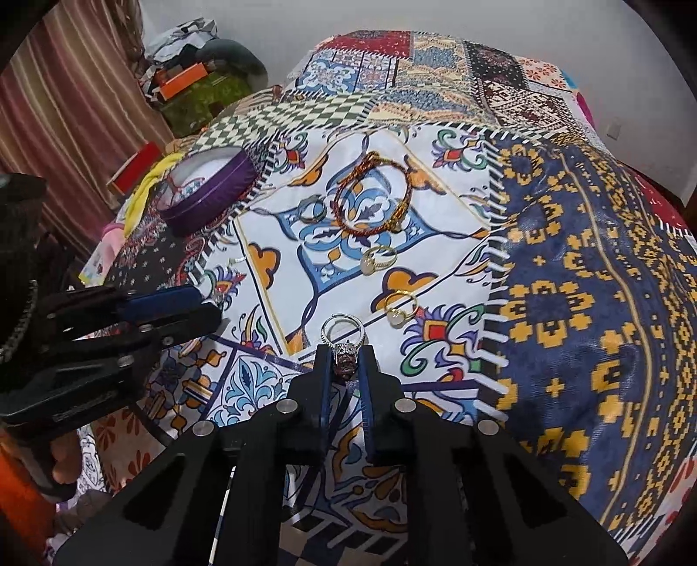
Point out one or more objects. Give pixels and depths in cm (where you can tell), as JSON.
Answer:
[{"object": "gold ring", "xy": [401, 307]}, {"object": "band", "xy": [342, 329]}, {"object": "bed", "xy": [566, 270], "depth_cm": 9.4}, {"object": "pale-stone ring", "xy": [378, 259]}, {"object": "red braided bracelet", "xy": [373, 194]}, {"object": "purple heart-shaped tin", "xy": [209, 192], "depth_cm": 20.2}]

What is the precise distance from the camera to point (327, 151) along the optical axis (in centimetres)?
20.4

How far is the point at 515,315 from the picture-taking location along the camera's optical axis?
92mm

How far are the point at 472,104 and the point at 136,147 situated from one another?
6.112 feet

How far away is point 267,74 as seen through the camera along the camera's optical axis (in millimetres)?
1277

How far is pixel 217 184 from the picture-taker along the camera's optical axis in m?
0.204

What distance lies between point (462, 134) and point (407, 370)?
18.7 centimetres

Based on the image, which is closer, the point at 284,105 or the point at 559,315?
the point at 559,315

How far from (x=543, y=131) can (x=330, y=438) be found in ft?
1.227

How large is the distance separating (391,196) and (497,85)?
51.8 cm

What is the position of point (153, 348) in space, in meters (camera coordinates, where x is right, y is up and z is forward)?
(-0.085, -0.027, 0.100)

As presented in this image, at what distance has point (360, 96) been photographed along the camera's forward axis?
0.828 feet

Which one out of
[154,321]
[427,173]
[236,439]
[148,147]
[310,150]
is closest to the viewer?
[236,439]

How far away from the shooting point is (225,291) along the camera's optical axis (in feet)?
0.551

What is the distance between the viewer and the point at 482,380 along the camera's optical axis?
86 mm

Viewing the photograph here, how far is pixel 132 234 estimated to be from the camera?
245mm

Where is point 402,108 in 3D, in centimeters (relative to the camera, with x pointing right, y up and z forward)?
(6.5, 18.4, 22.5)

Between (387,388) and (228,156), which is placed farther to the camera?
(228,156)
